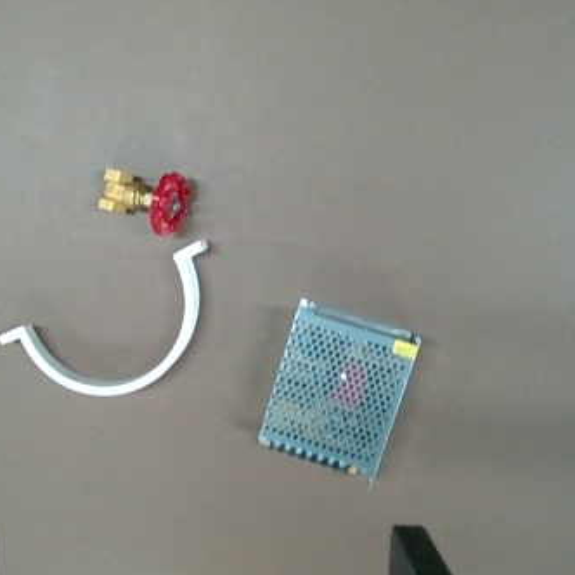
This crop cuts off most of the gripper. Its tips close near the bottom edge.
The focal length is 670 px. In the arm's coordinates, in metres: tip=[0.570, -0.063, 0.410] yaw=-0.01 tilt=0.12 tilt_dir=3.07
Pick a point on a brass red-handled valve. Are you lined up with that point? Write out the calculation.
Brass red-handled valve: pixel (127, 196)
Spot straight below the gripper: (280, 341)
Gap right in the image ≈ -0.123 m
Gap up in the image ≈ 0.124 m
Image right, in the arm's axes = (cos(yaw), sin(yaw)) = (cos(-0.01), sin(-0.01)) = (1.000, -0.010)
Image up, in the arm's axes = (-sin(yaw), cos(yaw)) = (0.010, 1.000)
Move = gap right * image right + gap up * image up = -0.123 * (1.000, -0.010) + 0.124 * (0.010, 1.000) = (-0.122, 0.125) m
Goal = tip + move = (0.570, -0.063) + (-0.122, 0.125) = (0.448, 0.062) m
Length of the move = sqrt((-0.122)^2 + 0.125^2) = 0.175 m
Lined up (within 0.02 m)? 0.175 >= 0.02, so no
